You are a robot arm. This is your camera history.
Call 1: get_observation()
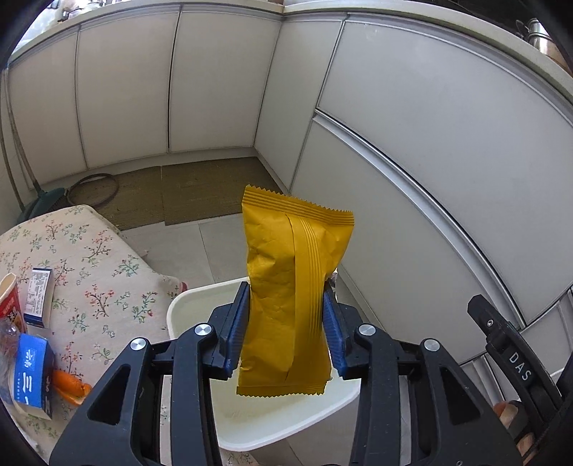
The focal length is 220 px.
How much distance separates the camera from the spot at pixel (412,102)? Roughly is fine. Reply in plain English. Relative to the camera, the spot at pixel (412,102) sits at a depth of 12 inches.
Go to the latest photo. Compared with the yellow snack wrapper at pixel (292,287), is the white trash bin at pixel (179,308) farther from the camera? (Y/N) Y
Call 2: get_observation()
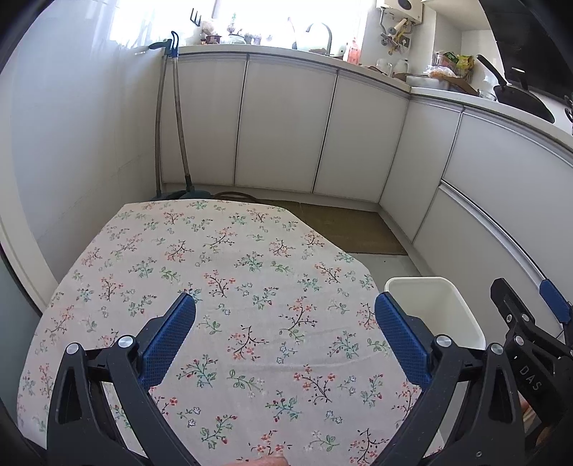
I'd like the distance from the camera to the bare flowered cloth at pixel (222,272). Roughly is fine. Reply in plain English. The camera sees the bare flowered cloth at pixel (222,272) at a depth of 14 inches.
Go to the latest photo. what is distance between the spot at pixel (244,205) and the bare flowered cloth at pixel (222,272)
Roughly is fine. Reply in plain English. distance from the spot at pixel (244,205) to the bare flowered cloth at pixel (222,272) is roughly 9 inches
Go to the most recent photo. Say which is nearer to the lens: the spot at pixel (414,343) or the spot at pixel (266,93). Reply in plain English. Between the spot at pixel (414,343) and the spot at pixel (266,93), the lens is nearest to the spot at pixel (414,343).
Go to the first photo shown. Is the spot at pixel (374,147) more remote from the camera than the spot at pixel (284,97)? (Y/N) N
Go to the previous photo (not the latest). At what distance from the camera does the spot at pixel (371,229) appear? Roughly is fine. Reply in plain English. In camera coordinates, the spot at pixel (371,229) has a depth of 19 inches.
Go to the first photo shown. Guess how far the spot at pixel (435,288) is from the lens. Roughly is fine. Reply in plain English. From where the picture was taken, the spot at pixel (435,288) is about 14 inches away.
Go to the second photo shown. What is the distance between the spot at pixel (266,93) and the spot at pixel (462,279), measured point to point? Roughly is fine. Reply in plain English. Measured point to point, the spot at pixel (266,93) and the spot at pixel (462,279) are 42 inches apart.
